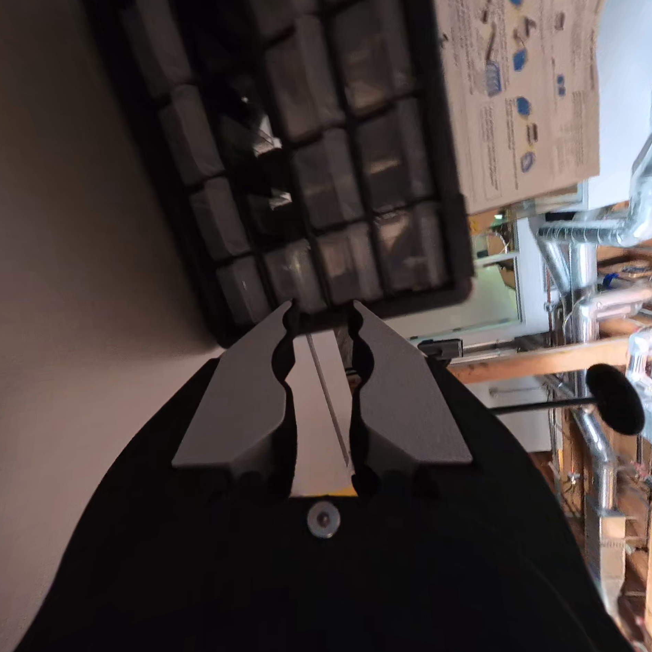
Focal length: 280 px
(1) Could you estimate how far the spot at pixel [319, 414] is from the camera in mm?
Solution: 465 millimeters
(2) Let me know the depth of the spot at pixel [226, 161]. Measure in mm.
Solution: 205 millimeters
(3) I'm trying to figure out how much farther back the spot at pixel [211, 63] is than the spot at pixel [194, 385]. Any idea in mm?
Solution: 106 millimeters
(4) Depth estimate for the spot at pixel [566, 258], please. Measure in mm.
Solution: 3019 millimeters
(5) From the camera, how far is the spot at pixel [524, 321] in mm?
Solution: 3802 millimeters
(6) What's the 3D distance the spot at pixel [524, 321] to the spot at pixel [94, 255] in mm?
Solution: 4633 millimeters
(7) Not the pixel distance, the real one: how far is the spot at pixel [194, 385] from the spot at pixel [319, 414] in mm?
Solution: 404 millimeters
